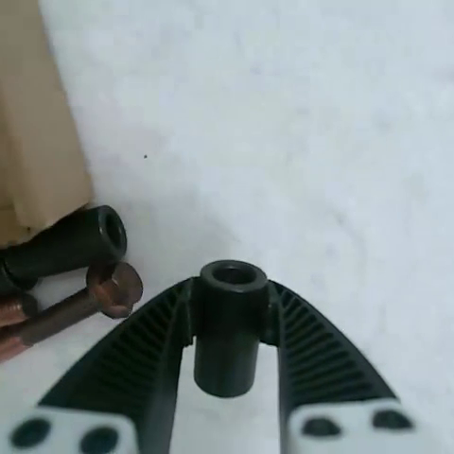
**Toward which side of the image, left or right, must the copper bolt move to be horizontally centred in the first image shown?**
Right.

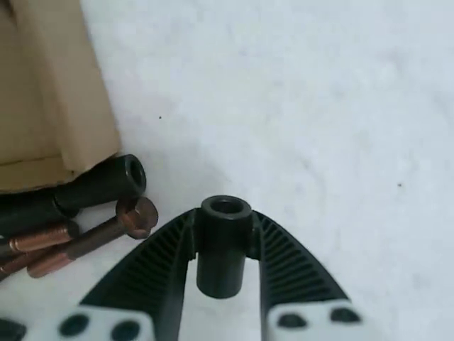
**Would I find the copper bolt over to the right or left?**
Left.

